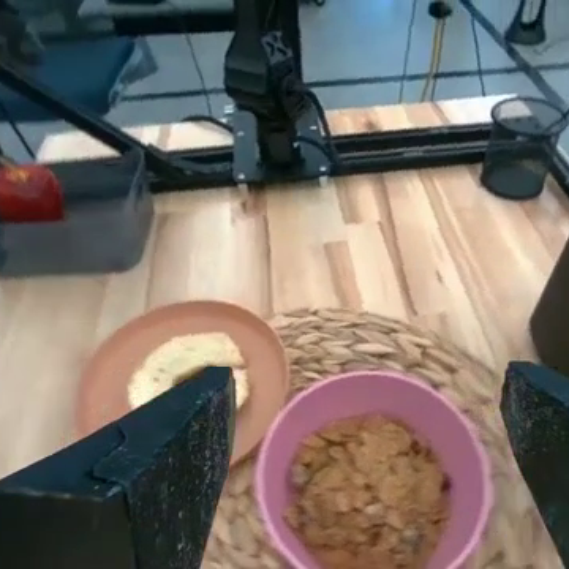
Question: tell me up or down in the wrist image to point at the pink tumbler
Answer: down

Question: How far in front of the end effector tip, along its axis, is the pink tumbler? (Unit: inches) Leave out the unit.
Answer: 9.6

